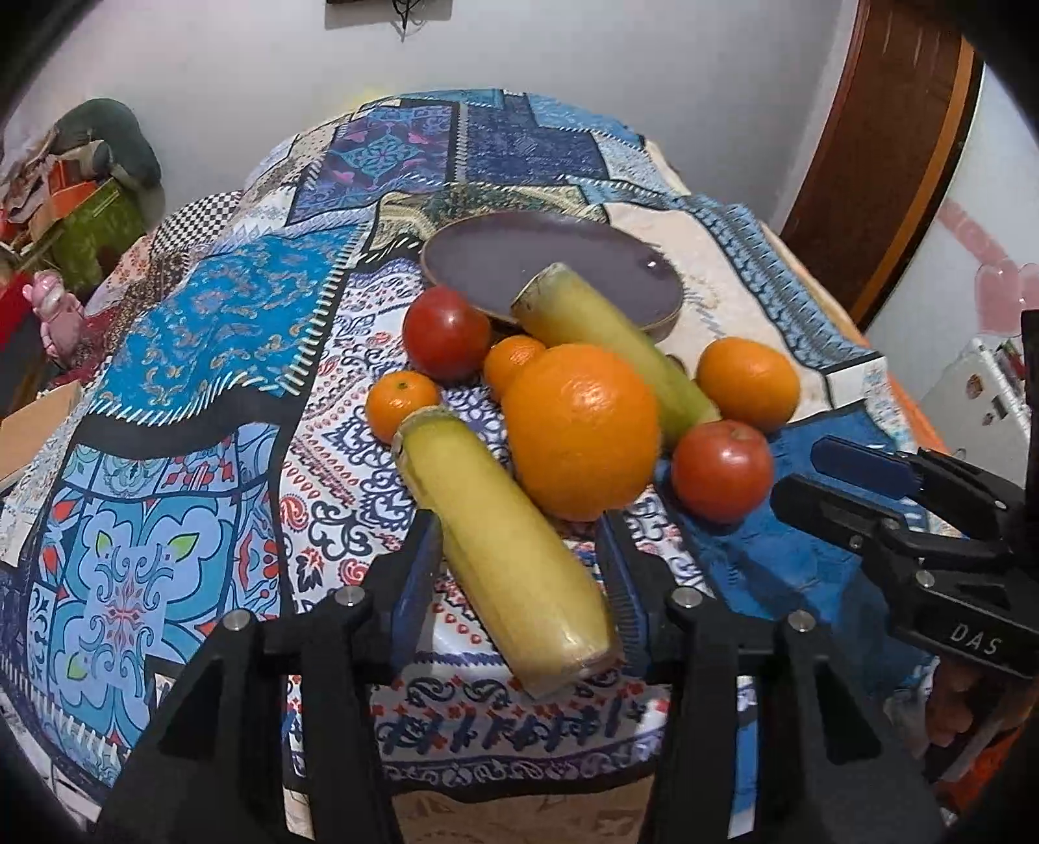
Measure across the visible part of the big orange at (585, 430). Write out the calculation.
True size ~ 5.3 cm
Opposite edges: (510, 446), (657, 416)
Size in the image = sqrt((657 - 510)**2 + (446 - 416)**2) = 150 px
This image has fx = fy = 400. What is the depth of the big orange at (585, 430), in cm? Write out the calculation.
Depth = focal length * true size / size in the image = 400 * 5.3 / 150 = 14.1 cm
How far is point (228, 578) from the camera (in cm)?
11.9
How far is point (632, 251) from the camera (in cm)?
31.4
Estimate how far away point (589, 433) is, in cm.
12.9
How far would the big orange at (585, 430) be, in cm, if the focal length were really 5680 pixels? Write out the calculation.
Depth = focal length * true size / size in the image = 5680 * 5.3 / 150 = 200.7 cm
